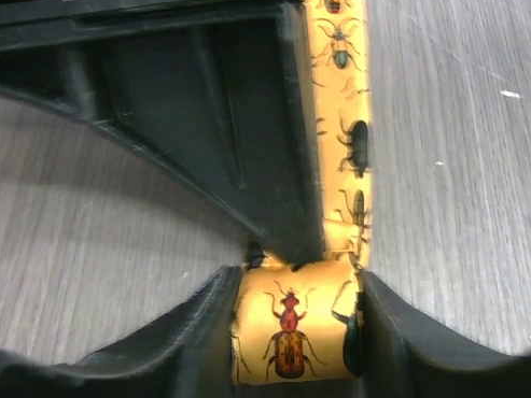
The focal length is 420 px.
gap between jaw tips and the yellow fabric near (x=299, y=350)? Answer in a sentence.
I estimate 1.3 in.
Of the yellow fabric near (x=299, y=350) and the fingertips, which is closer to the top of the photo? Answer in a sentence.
The fingertips are closer to the top edge than the yellow fabric near (x=299, y=350).
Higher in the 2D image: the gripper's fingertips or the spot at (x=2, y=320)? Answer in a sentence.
In the 2D image, the gripper's fingertips appear higher than the spot at (x=2, y=320).
